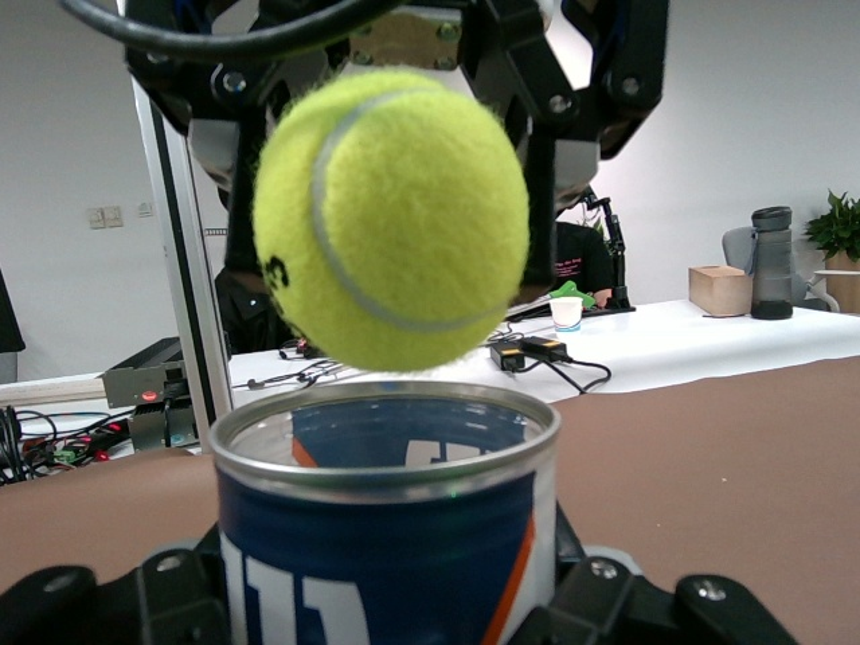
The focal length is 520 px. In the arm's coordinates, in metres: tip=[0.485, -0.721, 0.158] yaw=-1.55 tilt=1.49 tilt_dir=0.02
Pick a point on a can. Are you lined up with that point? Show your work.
Can: at (386, 507)
Going straight down, the gripper lands at: (401, 525)
Gap right in the picture: about 0.006 m (measured parallel to the ground, though from here the point appears left of the landing spot)
Gap up in the picture: about -0.067 m (measured parallel to the ground, though from here the point appears above the landing spot)
Picture right, in the arm's axes = (cos(yaw), sin(yaw)) = (cos(-1.55), sin(-1.55)) = (0.021, -1.000)
Picture up, in the arm's axes = (-sin(yaw), cos(yaw)) = (1.000, 0.021)
Move = gap right * picture right + gap up * picture up = 0.006 * (0.021, -1.000) + (-0.067) * (1.000, 0.021) = (-0.067, -0.007) m
Target = tip + move = (0.485, -0.721) + (-0.067, -0.007) = (0.418, -0.728) m
Length of the move = sqrt((-0.067)^2 + (-0.007)^2) = 0.067 m
Lined up (within 0.02 m)? 0.067 >= 0.02, so no
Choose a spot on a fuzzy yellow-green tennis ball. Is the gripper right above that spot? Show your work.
Fuzzy yellow-green tennis ball: at (393, 198)
Going straight down, the gripper lands at: (401, 525)
Gap right in the picture: about 0.011 m
Gap up in the picture: about -0.040 m (measured parallel to the ground, though from here the point appears above the landing spot)
Picture right, in the arm's axes = (cos(yaw), sin(yaw)) = (cos(-1.55), sin(-1.55)) = (0.021, -1.000)
Picture up, in the arm's axes = (-sin(yaw), cos(yaw)) = (1.000, 0.021)
Move = gap right * picture right + gap up * picture up = 0.011 * (0.021, -1.000) + (-0.040) * (1.000, 0.021) = (-0.040, -0.012) m
Target = tip + move = (0.485, -0.721) + (-0.040, -0.012) = (0.445, -0.733) m
Length of the move = sqrt((-0.040)^2 + (-0.012)^2) = 0.042 m
Lined up (within 0.02 m)? 0.042 >= 0.02, so no
